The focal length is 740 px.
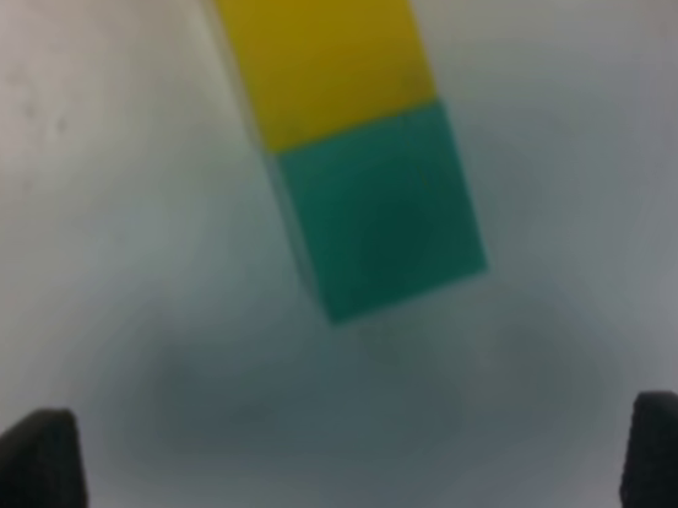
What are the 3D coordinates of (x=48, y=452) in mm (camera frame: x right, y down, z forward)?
(-41, 28, 105)

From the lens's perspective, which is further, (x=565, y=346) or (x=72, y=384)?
(x=565, y=346)

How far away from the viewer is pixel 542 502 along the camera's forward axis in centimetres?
23.0

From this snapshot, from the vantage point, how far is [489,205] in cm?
21.1

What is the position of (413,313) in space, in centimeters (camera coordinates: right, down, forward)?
(2.1, 1.7, 21.0)

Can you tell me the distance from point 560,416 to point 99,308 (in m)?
0.137

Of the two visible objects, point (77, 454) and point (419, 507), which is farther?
point (419, 507)

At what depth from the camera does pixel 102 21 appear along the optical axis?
0.609 feet

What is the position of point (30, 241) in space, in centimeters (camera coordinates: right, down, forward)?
(-7.6, -0.3, 18.4)

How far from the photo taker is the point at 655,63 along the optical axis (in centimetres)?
21.8

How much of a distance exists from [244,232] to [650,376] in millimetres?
132

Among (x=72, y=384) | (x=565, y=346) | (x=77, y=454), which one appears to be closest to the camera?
(x=77, y=454)

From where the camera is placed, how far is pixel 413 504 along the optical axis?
0.219 m

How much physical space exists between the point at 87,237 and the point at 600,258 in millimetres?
144

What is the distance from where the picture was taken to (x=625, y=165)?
22.0cm

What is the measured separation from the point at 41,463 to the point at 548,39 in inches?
6.72

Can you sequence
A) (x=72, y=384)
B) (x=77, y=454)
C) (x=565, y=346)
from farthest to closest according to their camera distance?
(x=565, y=346), (x=72, y=384), (x=77, y=454)

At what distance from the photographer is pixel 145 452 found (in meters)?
0.197

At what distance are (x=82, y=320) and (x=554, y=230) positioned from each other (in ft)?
0.434

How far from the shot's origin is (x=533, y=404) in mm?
224

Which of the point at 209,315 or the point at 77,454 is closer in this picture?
the point at 77,454

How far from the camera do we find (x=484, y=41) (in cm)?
20.6

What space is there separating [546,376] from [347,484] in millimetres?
66
